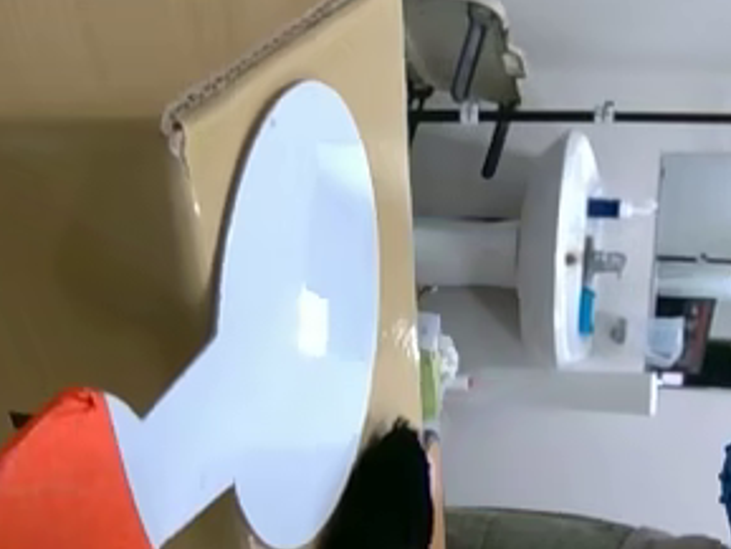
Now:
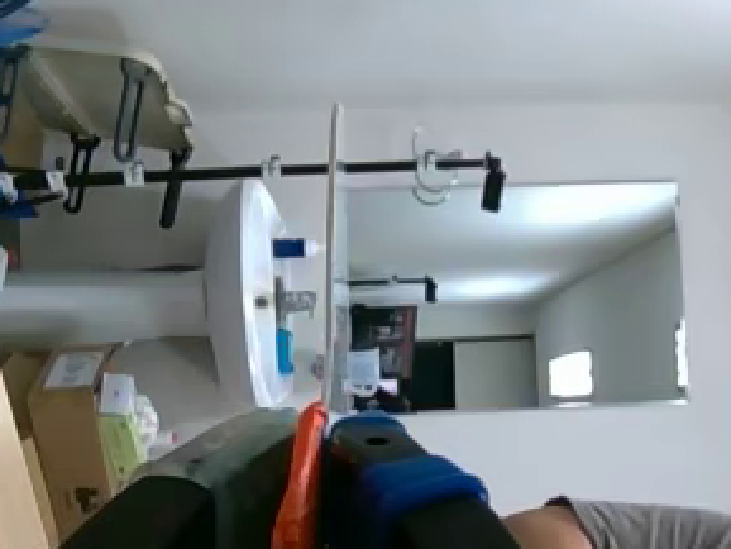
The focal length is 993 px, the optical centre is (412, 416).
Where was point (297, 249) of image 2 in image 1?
[611, 209]
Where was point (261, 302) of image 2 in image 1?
[570, 259]
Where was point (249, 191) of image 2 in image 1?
[573, 144]
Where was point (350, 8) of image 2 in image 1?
out of view
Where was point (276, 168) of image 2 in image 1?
[610, 114]
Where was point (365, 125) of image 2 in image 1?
[695, 87]
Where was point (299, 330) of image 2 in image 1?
[604, 291]
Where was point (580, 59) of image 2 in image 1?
out of view
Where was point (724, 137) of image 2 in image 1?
out of view
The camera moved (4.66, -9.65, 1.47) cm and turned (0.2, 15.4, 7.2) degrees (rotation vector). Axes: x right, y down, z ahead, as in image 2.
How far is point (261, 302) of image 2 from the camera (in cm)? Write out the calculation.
In image 1: (570, 259)
Lens distortion: small
Without the rotation = (570, 259) rotated by (-0.2, -15.4, -7.2) degrees = (281, 261)
Parallax in y = 261 - 302 = -41 px
Pixels from centre = 261 - 416 = -155 px
Depth = (focal length · move down - pixels from centre · move ahead) / parallax = (993 · (-9.65) - (-155) · 1.47) / (-41) = (-9582.45 - (-227.85)) / (-41) = -9354.6 / (-41) = 228.2 cm
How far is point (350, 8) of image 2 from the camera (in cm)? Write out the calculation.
In image 1: out of view, so can't triangulate
Estimated depth ≈ 192.3 cm
